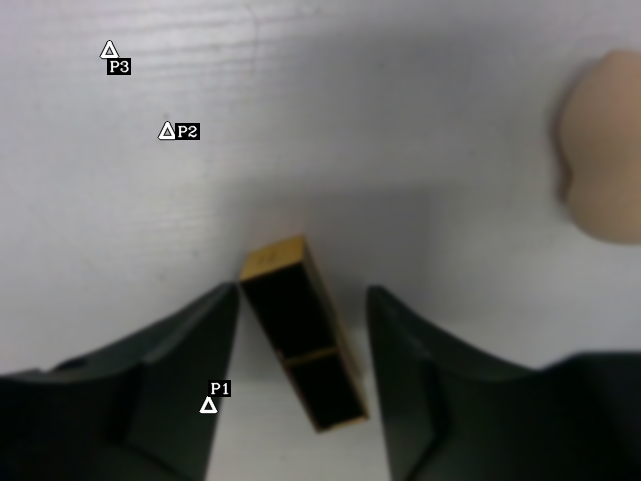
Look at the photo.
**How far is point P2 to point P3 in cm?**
2.8

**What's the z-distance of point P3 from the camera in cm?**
11.8

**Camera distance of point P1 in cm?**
11.2

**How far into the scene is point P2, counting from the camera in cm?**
12.8

